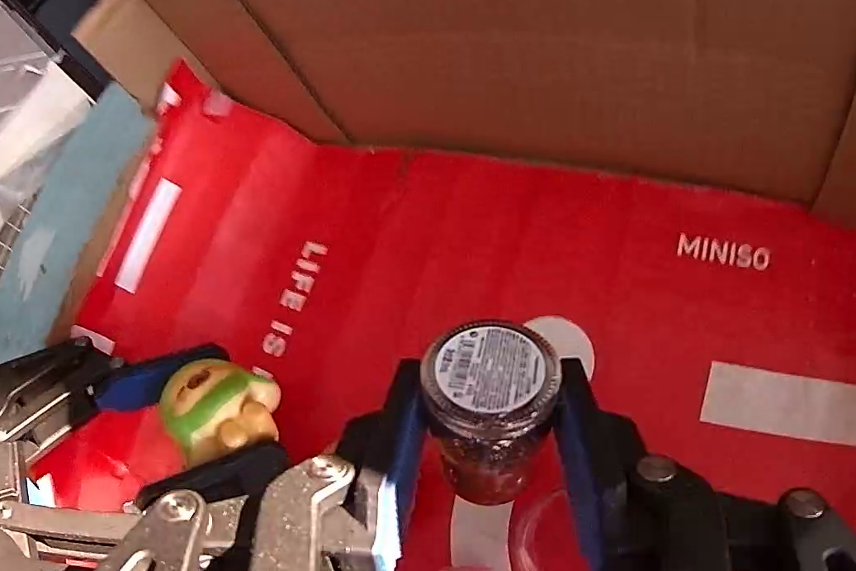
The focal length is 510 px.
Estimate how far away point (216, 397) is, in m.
0.151
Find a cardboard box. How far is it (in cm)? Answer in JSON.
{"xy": [850, 24], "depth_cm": 9.0}
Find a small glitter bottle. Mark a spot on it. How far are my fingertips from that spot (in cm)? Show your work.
Where the fingertips would meet: pixel (491, 385), depth ≈ 12.9 cm
Small glitter bottle: pixel (488, 374), depth ≈ 10.8 cm
Ahead = object depth − fingertip depth = 10.8 − 12.9 = -2.1 cm
Right of the fingertips ≈ -0.1 cm
Down from the fingertips ≈ -0.9 cm
Distance = √(ahead² + right² + down²) = √((-2.1)² + (-0.1)² + (-0.9)²) = 2.3 cm
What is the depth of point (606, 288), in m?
0.175
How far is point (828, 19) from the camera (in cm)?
9.3
